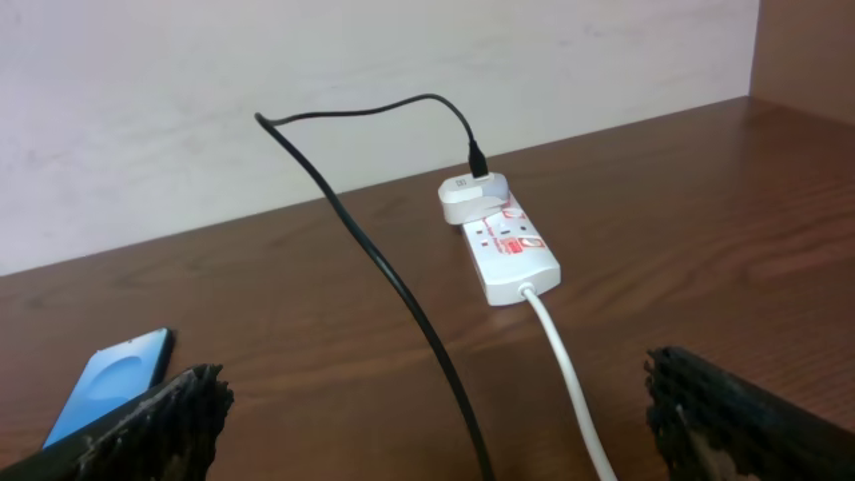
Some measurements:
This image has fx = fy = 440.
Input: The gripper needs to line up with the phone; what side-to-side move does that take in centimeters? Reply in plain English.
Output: The horizontal offset in the image from the tool tip to the phone is 25.9 centimeters to the left.
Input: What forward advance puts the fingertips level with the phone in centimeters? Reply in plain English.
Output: Moving straight along its axis, the tool tip reaches the level of the phone after 21.9 centimeters.
